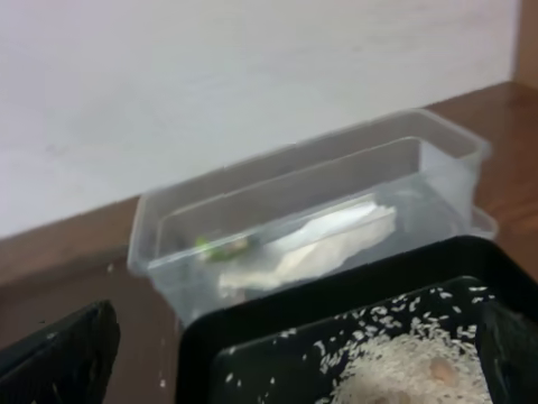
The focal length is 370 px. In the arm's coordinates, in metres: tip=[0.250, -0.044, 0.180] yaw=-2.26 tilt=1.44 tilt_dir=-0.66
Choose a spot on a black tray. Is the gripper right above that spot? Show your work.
Black tray: at (461, 263)
Going straight down, the gripper lands: below the image
Gap right in the image ≈ 0.108 m
Gap up in the image ≈ 0.182 m
Image right, in the arm's axes = (cos(yaw), sin(yaw)) = (cos(-2.26), sin(-2.26)) = (-0.636, -0.772)
Image up, in the arm's axes = (-sin(yaw), cos(yaw)) = (0.772, -0.636)
Move = gap right · image right + gap up · image up = 0.108 · (-0.636, -0.772) + 0.182 · (0.772, -0.636) = (0.072, -0.199) m
Target = tip + move = (0.250, -0.044) + (0.072, -0.199) = (0.322, -0.243) m
Length of the move = √(0.072² + (-0.199)²) = 0.212 m
Lined up (within 0.02 m)? 0.212 ≥ 0.02, so no
